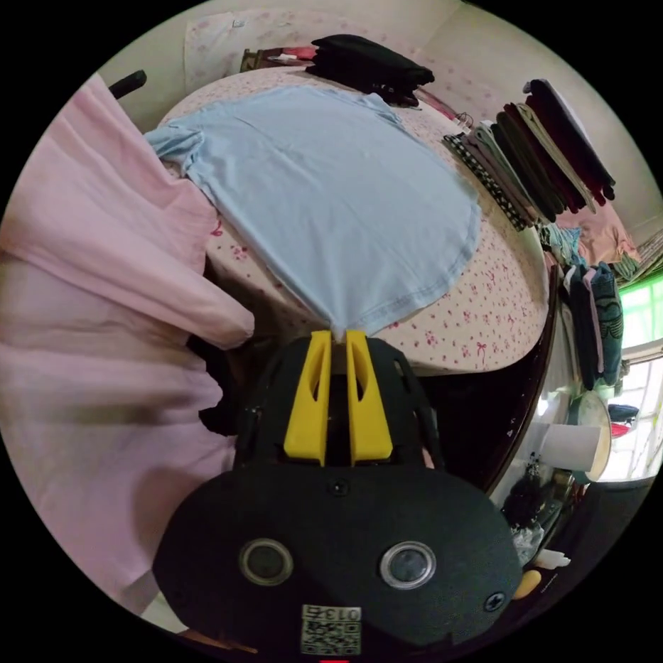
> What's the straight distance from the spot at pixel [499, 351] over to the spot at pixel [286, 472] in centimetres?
About 35.5 centimetres.
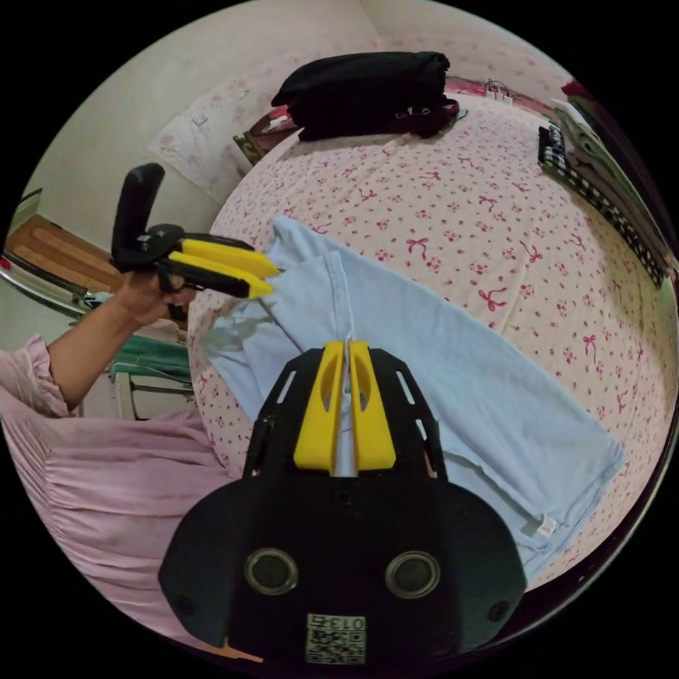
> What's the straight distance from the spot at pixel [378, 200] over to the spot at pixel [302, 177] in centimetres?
About 20.5 centimetres.
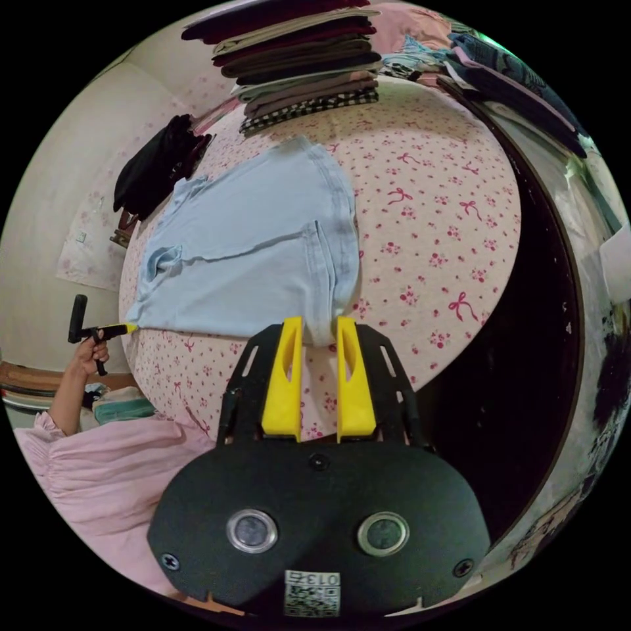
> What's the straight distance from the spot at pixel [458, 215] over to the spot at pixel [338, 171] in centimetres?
About 17.3 centimetres.
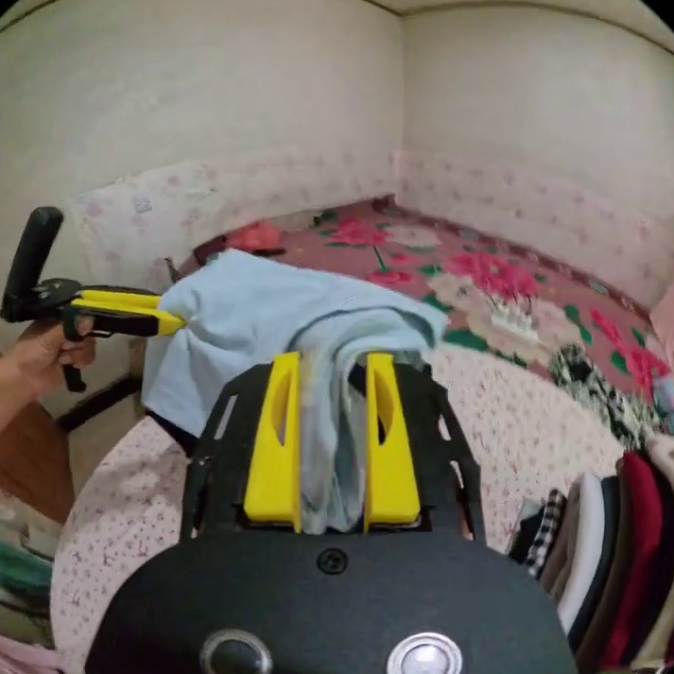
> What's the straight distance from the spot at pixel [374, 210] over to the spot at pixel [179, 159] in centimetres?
About 163.1 centimetres.
